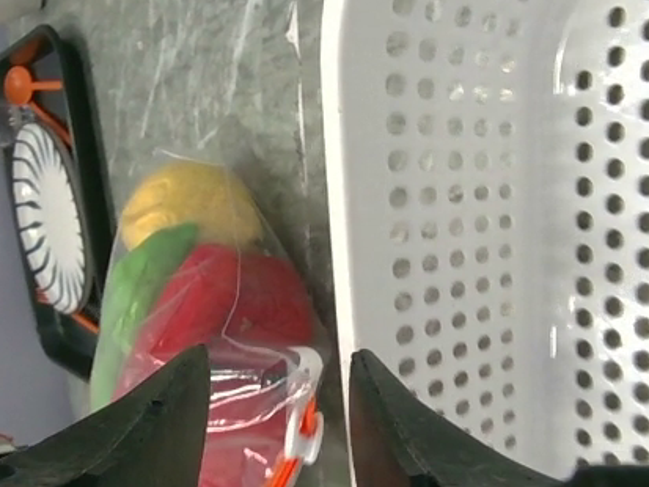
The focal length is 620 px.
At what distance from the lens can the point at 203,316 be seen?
283 mm

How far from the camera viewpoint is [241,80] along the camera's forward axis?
0.37 meters

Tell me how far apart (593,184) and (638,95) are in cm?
3.2

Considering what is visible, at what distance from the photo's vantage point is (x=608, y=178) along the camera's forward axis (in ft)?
0.70

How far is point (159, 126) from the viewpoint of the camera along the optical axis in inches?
17.89

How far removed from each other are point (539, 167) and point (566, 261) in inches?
1.41

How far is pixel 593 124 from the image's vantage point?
0.705 feet

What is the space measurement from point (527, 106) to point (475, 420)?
116mm

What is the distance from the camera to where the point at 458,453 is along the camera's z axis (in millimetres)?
83

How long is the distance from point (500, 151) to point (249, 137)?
18.7 cm

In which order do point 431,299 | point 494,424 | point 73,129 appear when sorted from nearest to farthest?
point 431,299 → point 494,424 → point 73,129

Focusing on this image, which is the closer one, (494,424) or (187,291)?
(494,424)

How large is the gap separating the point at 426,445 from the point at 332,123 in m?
0.12

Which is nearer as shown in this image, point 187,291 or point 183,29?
point 187,291

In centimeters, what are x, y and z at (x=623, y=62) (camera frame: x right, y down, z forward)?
(9.5, -5.8, 20.5)

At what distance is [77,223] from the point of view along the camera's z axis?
0.60m

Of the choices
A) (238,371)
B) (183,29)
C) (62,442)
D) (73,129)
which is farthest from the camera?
(73,129)

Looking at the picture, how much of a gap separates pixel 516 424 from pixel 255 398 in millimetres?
110

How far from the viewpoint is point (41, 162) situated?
2.114 ft

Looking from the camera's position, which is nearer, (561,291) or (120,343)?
(561,291)

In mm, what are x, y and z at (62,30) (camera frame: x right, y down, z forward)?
(-238, -192, 559)

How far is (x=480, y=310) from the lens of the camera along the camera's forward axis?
0.744 ft

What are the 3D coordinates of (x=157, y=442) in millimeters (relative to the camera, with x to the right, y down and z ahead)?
(-27, 32, 95)
